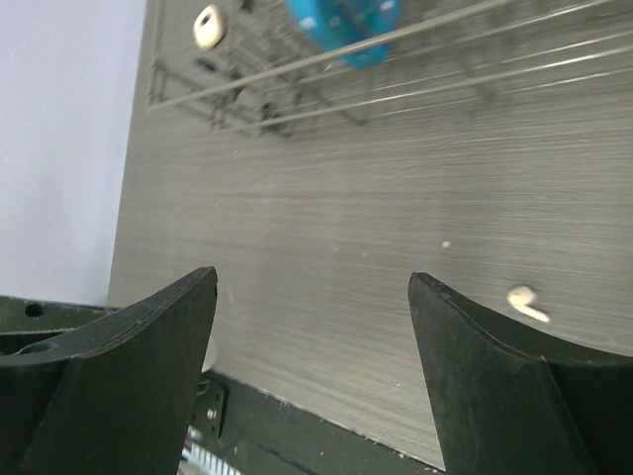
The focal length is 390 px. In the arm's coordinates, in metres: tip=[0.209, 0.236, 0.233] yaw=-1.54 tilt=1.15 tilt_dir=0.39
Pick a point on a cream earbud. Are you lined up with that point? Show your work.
Cream earbud: at (521, 296)
Where the gripper would land, going straight down: (476, 292)
Gap right in the image ≈ 0.036 m
Gap up in the image ≈ -0.003 m
Image right, in the arm's axes = (cos(yaw), sin(yaw)) = (cos(-1.54), sin(-1.54)) = (0.031, -1.000)
Image up, in the arm's axes = (-sin(yaw), cos(yaw)) = (1.000, 0.031)
Move = gap right × image right + gap up × image up = 0.036 × (0.031, -1.000) + (-0.003) × (1.000, 0.031) = (-0.002, -0.036) m
New position = tip + move = (0.209, 0.236) + (-0.002, -0.036) = (0.207, 0.200) m
Length of the move = √((-0.002)² + (-0.036)²) = 0.036 m
Lined up (within 0.02 m)? 0.036 ≥ 0.02, so no
